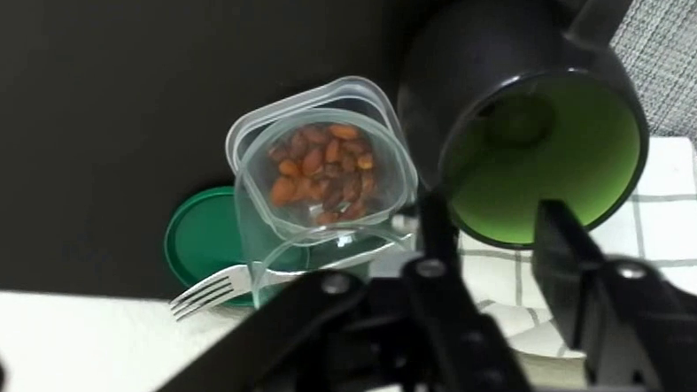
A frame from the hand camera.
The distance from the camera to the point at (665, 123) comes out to 379 millimetres.
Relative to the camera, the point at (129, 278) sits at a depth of 422 millimetres.
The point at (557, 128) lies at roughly 265 millimetres from the camera.
